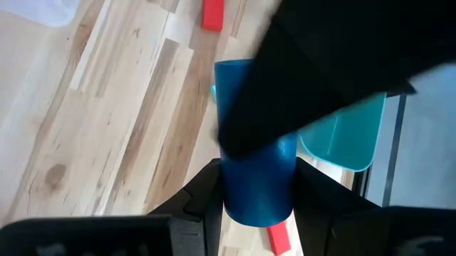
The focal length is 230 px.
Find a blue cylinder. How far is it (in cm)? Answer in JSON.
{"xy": [257, 176], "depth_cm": 7.9}
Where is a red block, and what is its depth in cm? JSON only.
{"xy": [216, 25], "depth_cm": 35.2}
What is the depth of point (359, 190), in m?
0.440
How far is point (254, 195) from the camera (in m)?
0.082
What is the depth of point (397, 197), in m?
1.767
